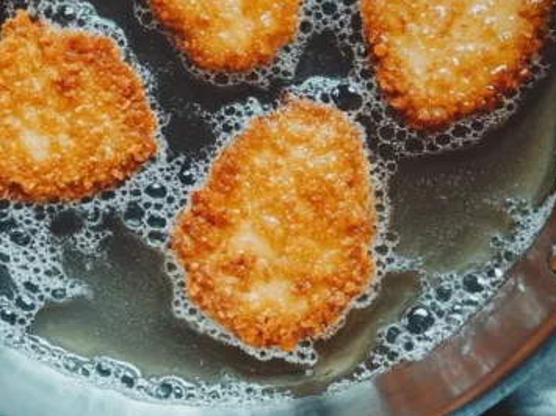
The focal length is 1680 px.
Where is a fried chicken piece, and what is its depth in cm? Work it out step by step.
Location: (281, 229)
Opposite edges: (241, 340), (321, 107)
Apparent size = sqrt((321 - 241)^2 + (340 - 107)^2) = 246 px
Physical size: about 8.3 cm
Depth = focal length * physical size / apparent size = 1680 * 8.3 / 246 = 56.7 cm
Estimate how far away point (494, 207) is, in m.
0.564
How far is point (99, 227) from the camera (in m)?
0.571
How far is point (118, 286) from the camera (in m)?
0.569
